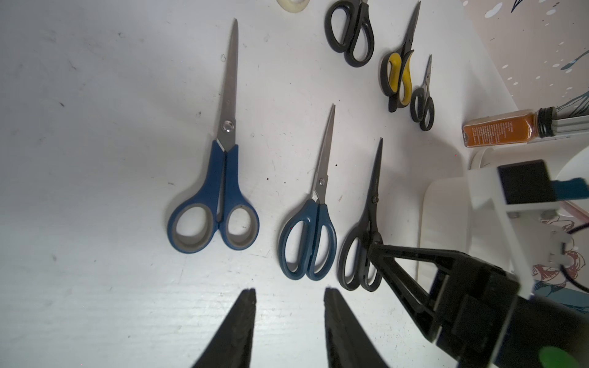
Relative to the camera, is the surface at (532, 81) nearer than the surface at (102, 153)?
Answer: No.
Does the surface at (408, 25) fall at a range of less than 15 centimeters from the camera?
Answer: No.
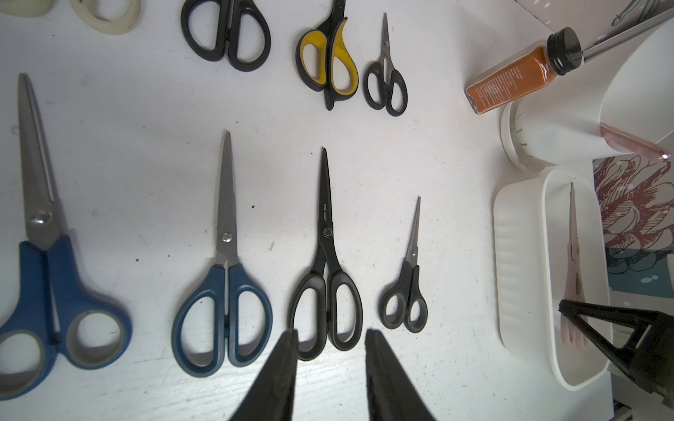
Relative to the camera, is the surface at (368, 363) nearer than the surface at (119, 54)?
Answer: Yes.
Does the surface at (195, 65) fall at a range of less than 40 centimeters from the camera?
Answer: Yes.
